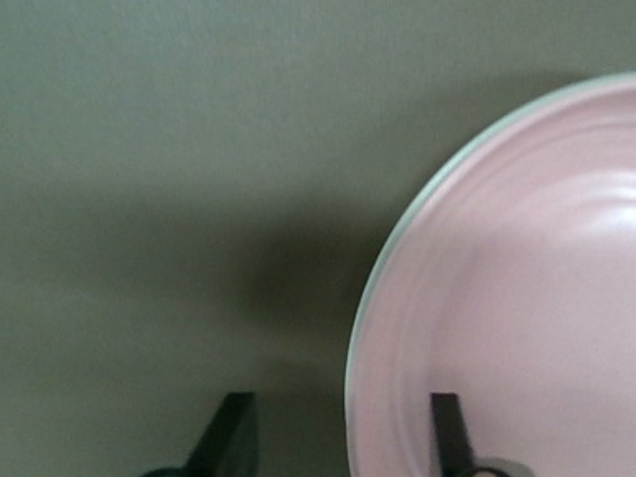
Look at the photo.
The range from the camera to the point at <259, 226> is 20.7 centimetres.
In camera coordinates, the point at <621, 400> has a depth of 22.4 centimetres.
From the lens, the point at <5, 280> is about 20.4 centimetres away.
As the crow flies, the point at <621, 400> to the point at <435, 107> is 12.5 centimetres.
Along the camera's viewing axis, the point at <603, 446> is 22.7 centimetres out.
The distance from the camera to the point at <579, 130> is 19.3 centimetres.
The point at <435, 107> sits 20.4 centimetres from the camera.
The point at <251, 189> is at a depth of 20.5 centimetres.
